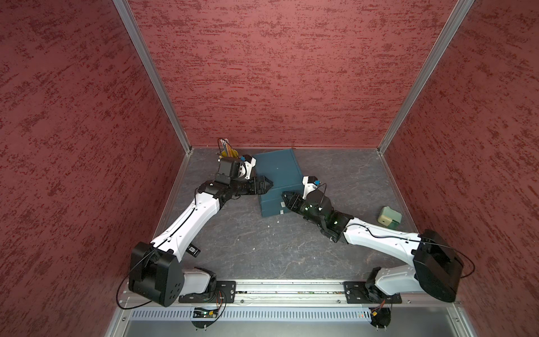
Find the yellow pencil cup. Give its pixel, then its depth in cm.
(232, 153), 106.7 cm
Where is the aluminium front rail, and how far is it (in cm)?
(260, 308), 72.4 cm
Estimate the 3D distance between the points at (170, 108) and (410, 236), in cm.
111.6
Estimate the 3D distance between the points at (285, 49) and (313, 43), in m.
0.116
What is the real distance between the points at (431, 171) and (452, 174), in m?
0.096
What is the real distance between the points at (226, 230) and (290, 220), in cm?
29.1
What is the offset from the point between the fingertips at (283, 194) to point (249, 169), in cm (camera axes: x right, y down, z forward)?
-12.5, -10.0, -6.9
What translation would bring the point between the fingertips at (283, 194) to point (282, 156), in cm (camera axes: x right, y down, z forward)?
0.0, -15.4, 9.1
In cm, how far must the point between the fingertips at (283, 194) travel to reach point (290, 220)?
19.4
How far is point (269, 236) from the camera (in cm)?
89.2
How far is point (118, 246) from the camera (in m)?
0.725
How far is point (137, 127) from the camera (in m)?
0.819
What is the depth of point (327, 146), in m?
1.268
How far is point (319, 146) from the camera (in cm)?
127.0
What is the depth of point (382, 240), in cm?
50.2
